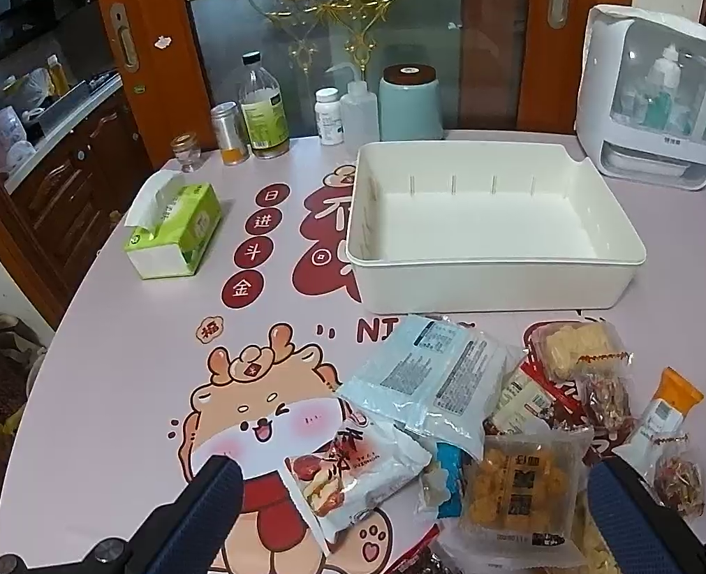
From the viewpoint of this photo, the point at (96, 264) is 62.5 cm away.
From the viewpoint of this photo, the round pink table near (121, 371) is 46.2 cm away.
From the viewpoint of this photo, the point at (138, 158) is 175.6 cm away.
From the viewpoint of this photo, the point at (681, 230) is 52.2 cm away.
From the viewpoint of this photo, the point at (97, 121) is 146.2 cm away.
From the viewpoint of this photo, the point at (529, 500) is 26.3 cm away.
